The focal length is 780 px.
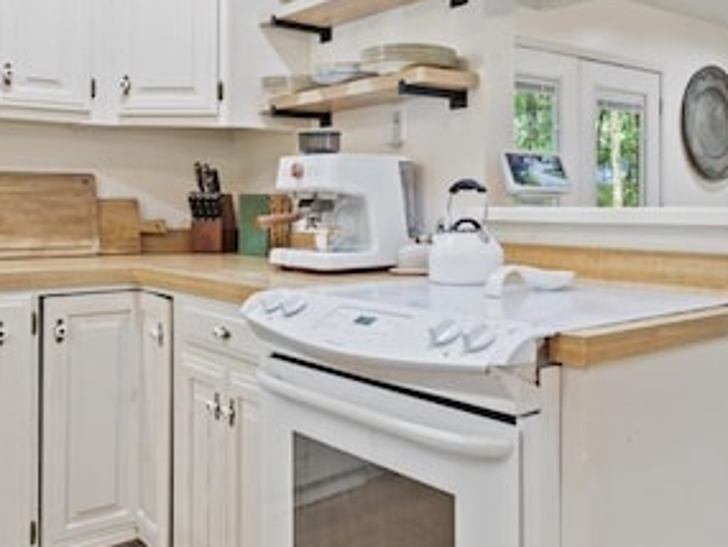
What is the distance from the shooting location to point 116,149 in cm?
316

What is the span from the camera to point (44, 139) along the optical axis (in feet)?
9.94

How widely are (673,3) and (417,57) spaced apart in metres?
3.55

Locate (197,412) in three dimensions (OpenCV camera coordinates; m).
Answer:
(-0.42, 0.35, 2.18)

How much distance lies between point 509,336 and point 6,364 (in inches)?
67.3

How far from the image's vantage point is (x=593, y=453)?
1126 millimetres

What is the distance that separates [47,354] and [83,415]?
21cm

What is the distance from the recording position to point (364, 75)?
2.29m

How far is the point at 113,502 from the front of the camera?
253 cm

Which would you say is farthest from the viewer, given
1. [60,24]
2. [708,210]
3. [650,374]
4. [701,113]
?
[701,113]

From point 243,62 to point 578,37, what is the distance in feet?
8.00

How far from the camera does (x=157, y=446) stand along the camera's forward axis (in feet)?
7.86

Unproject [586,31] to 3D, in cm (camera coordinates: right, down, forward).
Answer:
(135, -147, 445)

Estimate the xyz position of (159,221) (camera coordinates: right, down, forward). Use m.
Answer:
(-0.79, -0.22, 3.23)

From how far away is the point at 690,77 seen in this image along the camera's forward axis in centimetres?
515

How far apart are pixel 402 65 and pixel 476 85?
0.22m

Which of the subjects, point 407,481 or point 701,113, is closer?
point 407,481

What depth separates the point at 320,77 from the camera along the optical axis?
2.45m

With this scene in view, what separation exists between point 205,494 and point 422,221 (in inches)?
37.9

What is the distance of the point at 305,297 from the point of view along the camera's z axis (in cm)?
159

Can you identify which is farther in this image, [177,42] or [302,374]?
[177,42]

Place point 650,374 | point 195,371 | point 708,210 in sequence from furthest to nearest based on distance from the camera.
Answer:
point 195,371 > point 708,210 > point 650,374
